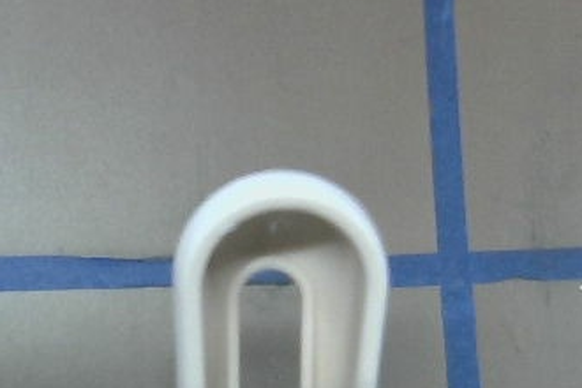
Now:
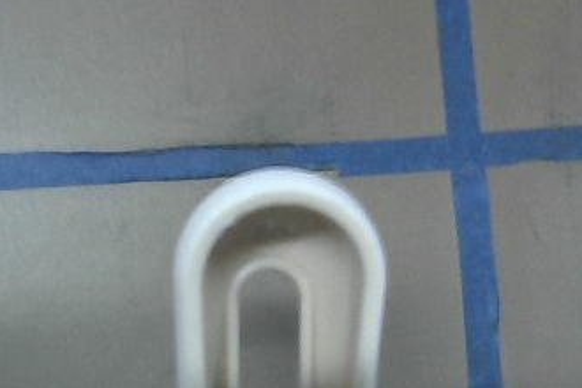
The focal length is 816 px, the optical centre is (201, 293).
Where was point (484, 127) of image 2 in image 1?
[471, 247]
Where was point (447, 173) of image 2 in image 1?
[437, 289]
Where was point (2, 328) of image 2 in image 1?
out of view
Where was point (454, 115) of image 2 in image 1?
[444, 235]
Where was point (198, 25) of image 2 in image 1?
[212, 143]
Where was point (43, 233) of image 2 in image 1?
[60, 333]
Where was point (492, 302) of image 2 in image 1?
out of view
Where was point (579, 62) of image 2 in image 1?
[559, 190]
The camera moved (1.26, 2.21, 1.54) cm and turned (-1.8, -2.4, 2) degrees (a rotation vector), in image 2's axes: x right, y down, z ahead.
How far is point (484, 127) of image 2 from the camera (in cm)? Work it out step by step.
Match in image 1: (471, 247)
Lens distortion: small
With the camera's turn undone = (471, 247) rotated by (1.8, 2.4, -2) degrees = (508, 210)
Parallax in y = 210 − 127 = 83 px
Pixels from centre = 210 − 293 = -83 px
Depth = (focal length × move down − pixels from centre × move ahead) ÷ parallax = (816 × 2.21 − (-83) × 1.54) ÷ 83 = (1803.36 − (-127.82)) ÷ 83 = 1931.18 ÷ 83 = 23.3 cm
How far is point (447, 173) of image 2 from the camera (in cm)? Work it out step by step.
Match in image 1: (437, 289)
Lens distortion: small
With the camera's turn undone = (437, 289) rotated by (1.8, 2.4, -2) degrees = (474, 254)
Parallax in y = 254 − 173 = 81 px
Pixels from centre = 254 − 293 = -39 px
Depth = (focal length × move down − pixels from centre × move ahead) ÷ parallax = (816 × 2.21 − (-39) × 1.54) ÷ 81 = (1803.36 − (-60.06)) ÷ 81 = 1863.42 ÷ 81 = 23.0 cm
